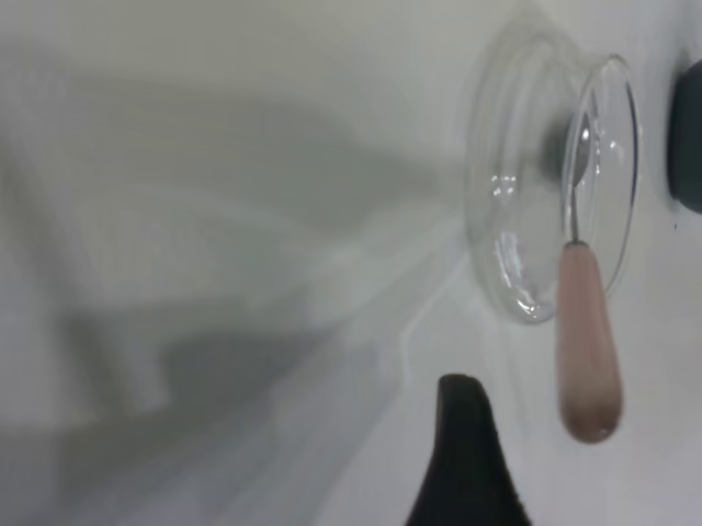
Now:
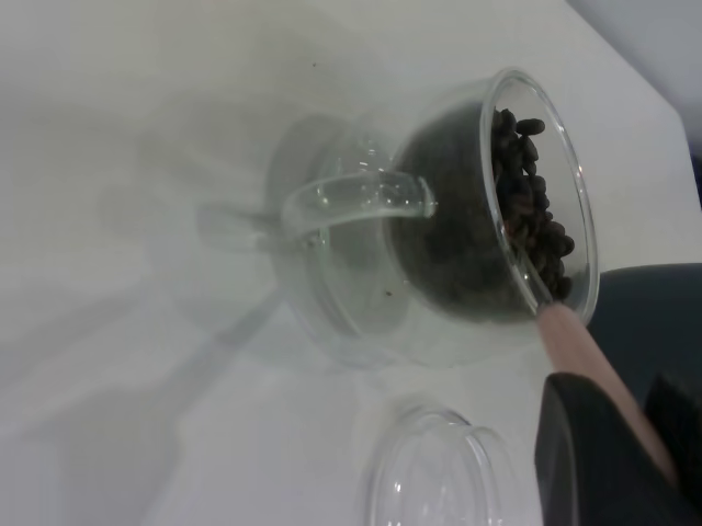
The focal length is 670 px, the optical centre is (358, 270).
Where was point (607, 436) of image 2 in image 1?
on the gripper
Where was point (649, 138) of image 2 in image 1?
out of view
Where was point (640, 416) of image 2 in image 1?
on the gripper
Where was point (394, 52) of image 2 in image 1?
out of view
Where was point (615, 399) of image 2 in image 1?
on the gripper
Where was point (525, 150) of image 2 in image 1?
out of view
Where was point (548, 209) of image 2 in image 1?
out of view
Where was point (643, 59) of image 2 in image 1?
out of view
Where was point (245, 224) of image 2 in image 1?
out of view
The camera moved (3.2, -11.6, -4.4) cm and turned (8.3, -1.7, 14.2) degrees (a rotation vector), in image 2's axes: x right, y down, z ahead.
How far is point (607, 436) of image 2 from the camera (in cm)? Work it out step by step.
Match in image 1: it moves with the camera, so can't triangulate
Estimated depth ≈ 10.1 cm
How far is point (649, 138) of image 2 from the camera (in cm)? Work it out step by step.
Match in image 1: out of view, so can't triangulate
Estimated depth ≈ 71.9 cm
